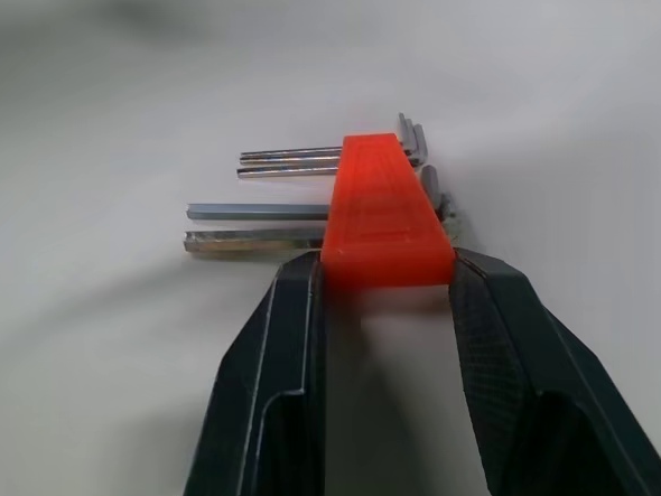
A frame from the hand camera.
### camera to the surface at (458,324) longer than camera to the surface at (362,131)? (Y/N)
N.

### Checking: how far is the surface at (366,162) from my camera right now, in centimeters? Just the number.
11.9

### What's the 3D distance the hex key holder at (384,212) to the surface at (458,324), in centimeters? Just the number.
2.9

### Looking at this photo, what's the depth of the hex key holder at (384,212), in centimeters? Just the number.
10.1

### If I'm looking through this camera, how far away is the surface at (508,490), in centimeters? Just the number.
6.6

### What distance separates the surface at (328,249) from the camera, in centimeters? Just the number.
9.4

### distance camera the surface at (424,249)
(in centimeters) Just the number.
9.2

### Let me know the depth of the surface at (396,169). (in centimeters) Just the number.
11.5

